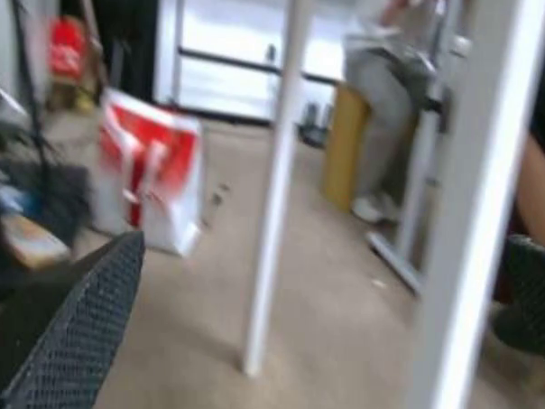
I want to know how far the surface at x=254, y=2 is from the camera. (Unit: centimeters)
281.0 centimeters.
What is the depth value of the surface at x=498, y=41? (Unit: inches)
11.4 inches.
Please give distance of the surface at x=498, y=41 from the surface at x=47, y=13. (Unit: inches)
95.1 inches.
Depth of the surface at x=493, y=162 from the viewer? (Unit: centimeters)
29.4 centimeters.
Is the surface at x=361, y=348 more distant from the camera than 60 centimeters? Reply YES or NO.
YES.
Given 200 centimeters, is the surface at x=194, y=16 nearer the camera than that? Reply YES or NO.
NO.
